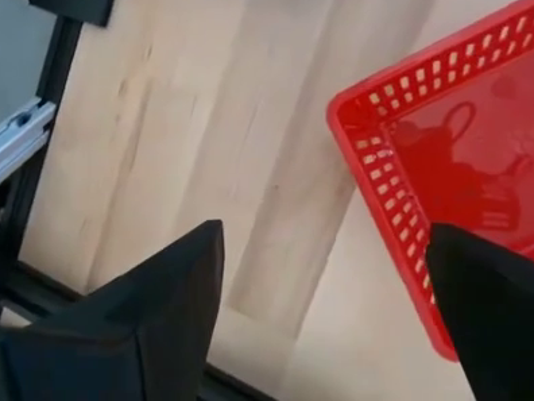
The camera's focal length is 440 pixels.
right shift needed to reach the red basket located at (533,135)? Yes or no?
yes

